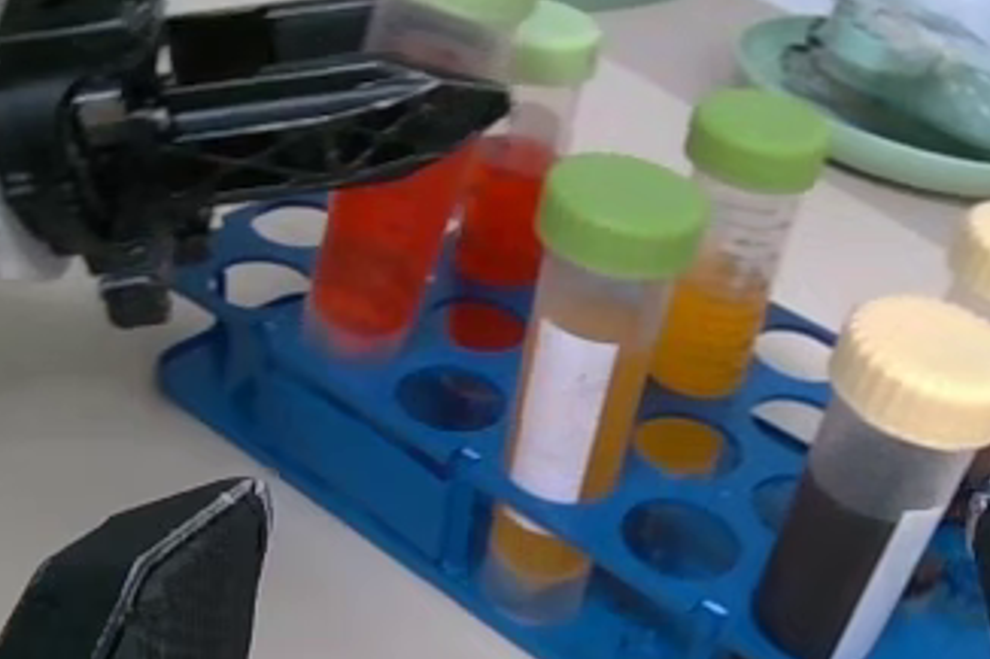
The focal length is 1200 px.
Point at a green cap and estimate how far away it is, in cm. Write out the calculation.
Pixel: (621, 217)
Edge pixels: (546, 198), (699, 236)
Size in the image = sqrt((699 - 546)^2 + (236 - 198)^2) = 158 px
Real size: about 3.3 cm
Distance = focal length * real size / size in the image = 1200 * 3.3 / 158 = 25.1 cm
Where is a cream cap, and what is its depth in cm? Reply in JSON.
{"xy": [924, 368], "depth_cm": 22.2}
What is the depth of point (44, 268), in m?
0.269
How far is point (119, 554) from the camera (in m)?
0.081
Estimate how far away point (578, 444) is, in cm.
28.2
